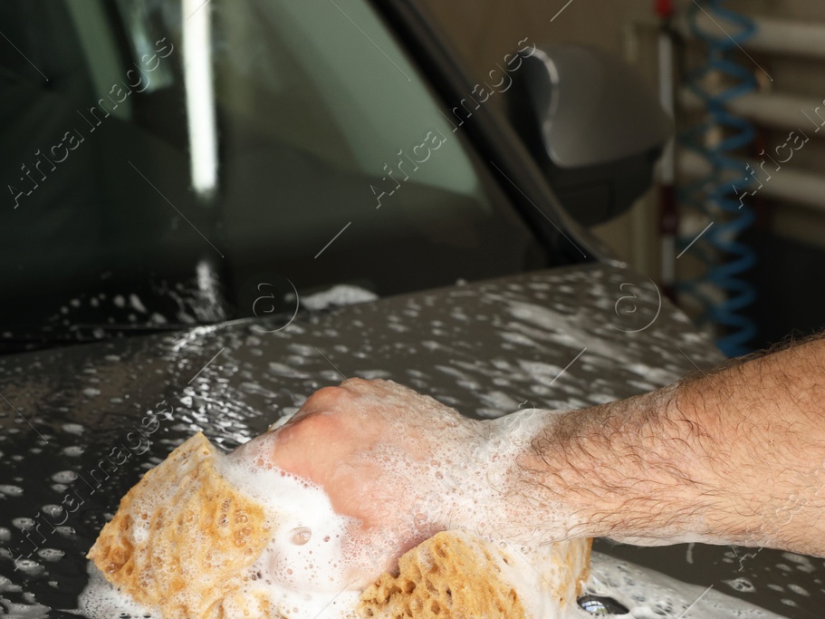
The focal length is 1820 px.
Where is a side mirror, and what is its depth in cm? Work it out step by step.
Location: (589, 128)
Edges: (547, 46), (629, 206)
Apparent size = sqrt((629 - 547)**2 + (206 - 46)**2) = 180 px
Physical size ~ 12.8 cm
Distance = focal length * physical size / apparent size = 1820 * 12.8 / 180 = 129.4 cm
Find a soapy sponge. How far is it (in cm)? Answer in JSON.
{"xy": [391, 616], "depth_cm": 87.9}
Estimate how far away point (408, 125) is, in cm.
120.1
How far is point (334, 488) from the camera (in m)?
0.907
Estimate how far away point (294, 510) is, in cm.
90.9
